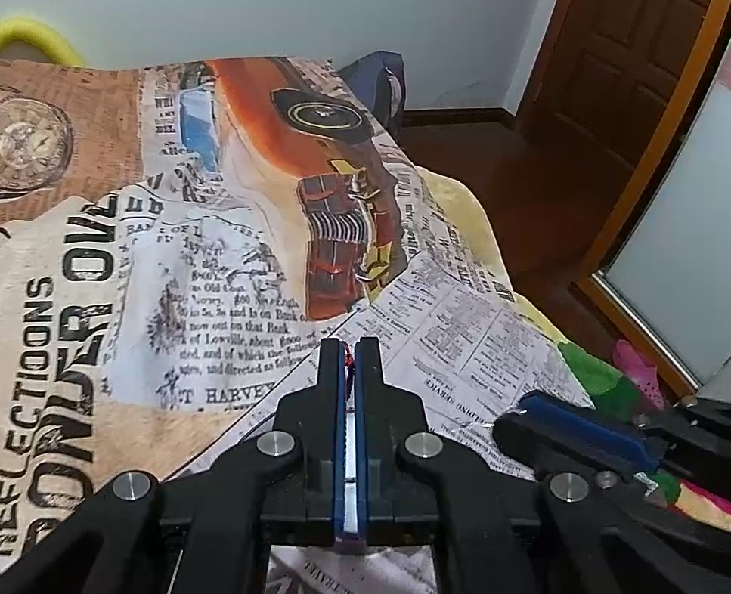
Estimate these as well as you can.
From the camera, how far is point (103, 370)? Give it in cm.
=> Estimated at 24.8 cm.
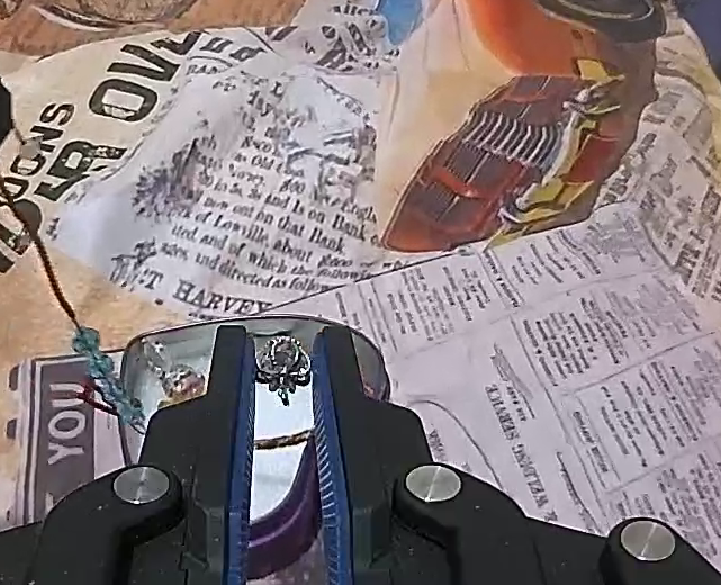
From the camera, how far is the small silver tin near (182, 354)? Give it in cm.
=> Estimated at 26.0 cm.
